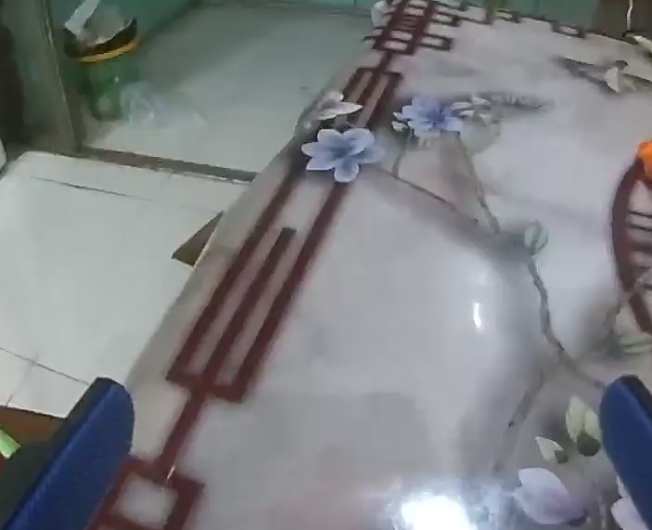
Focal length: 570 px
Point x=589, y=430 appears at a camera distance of 25 cm.
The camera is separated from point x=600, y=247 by 34 cm.
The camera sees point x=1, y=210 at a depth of 153 cm.
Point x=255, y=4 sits 266 cm from the camera.
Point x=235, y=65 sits 217 cm from the camera.
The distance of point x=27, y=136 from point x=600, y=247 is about 190 cm.
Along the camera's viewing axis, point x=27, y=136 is 174 cm out.
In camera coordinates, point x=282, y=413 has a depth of 26 cm.
